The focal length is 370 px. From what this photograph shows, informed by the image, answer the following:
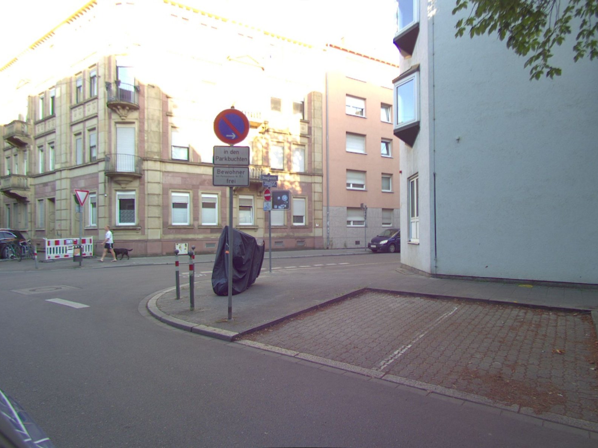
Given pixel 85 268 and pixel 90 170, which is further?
pixel 90 170

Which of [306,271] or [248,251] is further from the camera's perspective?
[306,271]

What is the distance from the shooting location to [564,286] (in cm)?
819

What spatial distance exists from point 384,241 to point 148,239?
14294mm

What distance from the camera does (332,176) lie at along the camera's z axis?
26.5 meters

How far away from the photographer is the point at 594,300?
679 centimetres

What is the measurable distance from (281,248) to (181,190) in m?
7.13

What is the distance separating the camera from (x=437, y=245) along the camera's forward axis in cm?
983

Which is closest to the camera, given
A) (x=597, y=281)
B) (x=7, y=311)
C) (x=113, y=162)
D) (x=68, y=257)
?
(x=7, y=311)

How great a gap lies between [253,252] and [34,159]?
24.6m

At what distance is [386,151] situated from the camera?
30732 millimetres

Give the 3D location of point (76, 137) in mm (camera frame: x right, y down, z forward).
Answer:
(-13352, -5031, 22667)

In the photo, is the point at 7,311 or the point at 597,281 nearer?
the point at 7,311

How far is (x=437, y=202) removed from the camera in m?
9.85

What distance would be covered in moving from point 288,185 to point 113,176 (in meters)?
10.4

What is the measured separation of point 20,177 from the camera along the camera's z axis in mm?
25630

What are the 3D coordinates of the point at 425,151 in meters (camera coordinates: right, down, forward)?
(3.58, -2.00, 10.45)

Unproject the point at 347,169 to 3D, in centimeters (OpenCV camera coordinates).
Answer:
(363, -390, 2731)

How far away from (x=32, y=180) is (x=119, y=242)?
11679 mm

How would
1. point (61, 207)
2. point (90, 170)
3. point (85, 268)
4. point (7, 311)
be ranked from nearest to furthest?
point (7, 311) < point (85, 268) < point (90, 170) < point (61, 207)

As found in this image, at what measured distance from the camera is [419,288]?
8.48m

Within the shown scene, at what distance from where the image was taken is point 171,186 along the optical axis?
20.8 meters

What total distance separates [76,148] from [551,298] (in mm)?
24709
